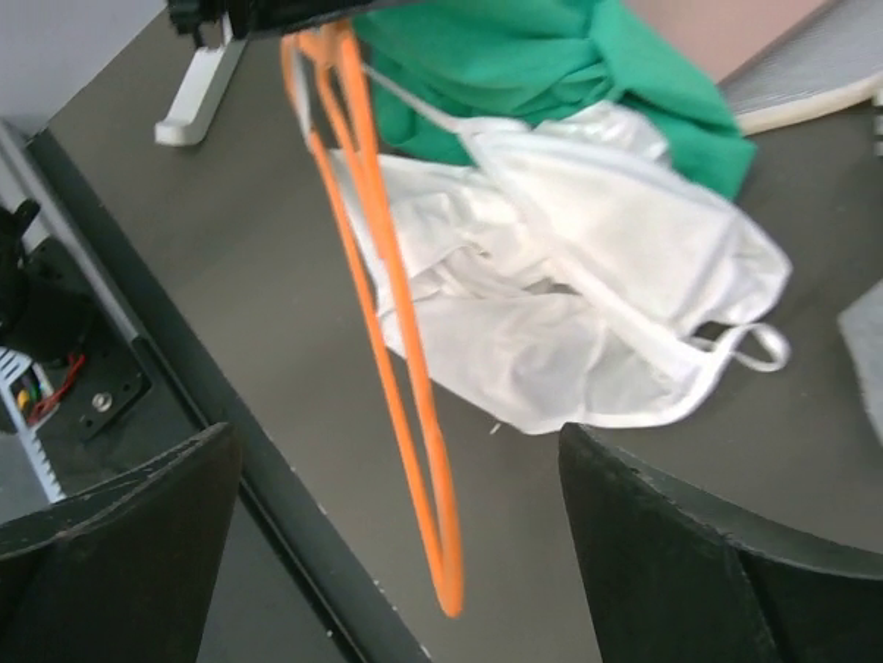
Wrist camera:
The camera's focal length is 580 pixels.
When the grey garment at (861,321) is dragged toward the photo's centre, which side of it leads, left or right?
left

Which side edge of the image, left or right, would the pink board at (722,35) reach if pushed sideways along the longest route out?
left

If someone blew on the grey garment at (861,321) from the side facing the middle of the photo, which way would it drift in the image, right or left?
right

